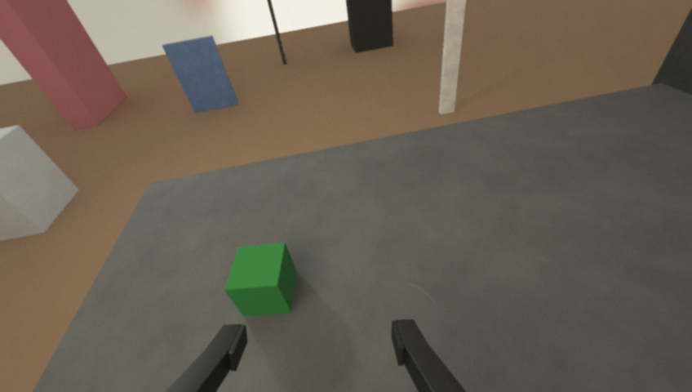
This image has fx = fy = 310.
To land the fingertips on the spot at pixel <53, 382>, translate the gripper 21 cm to the left, 10 cm down and 7 cm forward.
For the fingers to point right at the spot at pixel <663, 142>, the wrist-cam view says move up.
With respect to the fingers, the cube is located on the left.
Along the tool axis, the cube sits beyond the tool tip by 8 cm.
